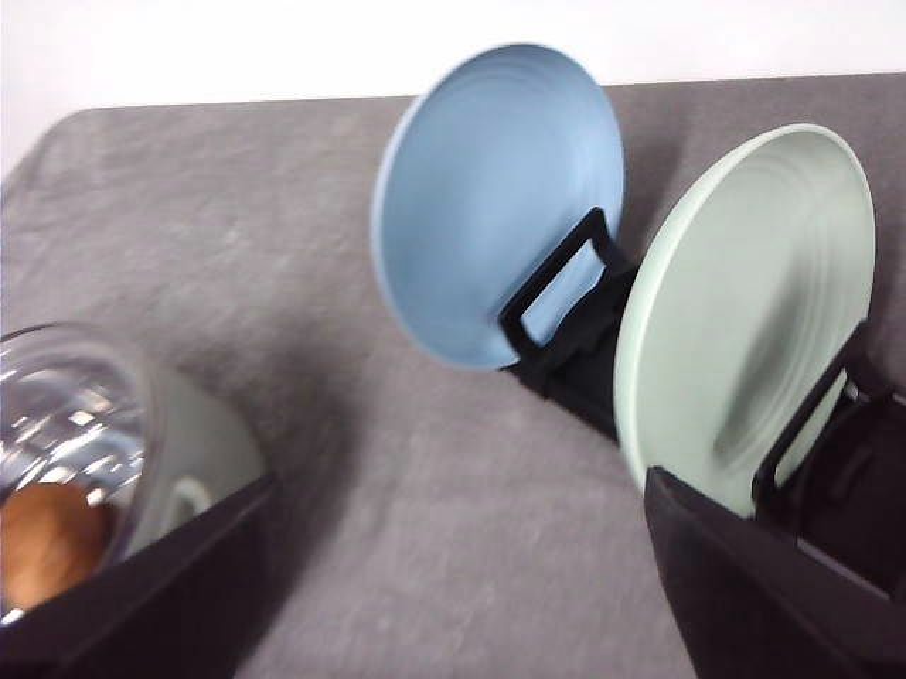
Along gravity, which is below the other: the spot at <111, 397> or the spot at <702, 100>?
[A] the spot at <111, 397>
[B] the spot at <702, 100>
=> [B]
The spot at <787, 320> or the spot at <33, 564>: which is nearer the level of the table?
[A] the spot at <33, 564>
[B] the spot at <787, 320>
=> [B]
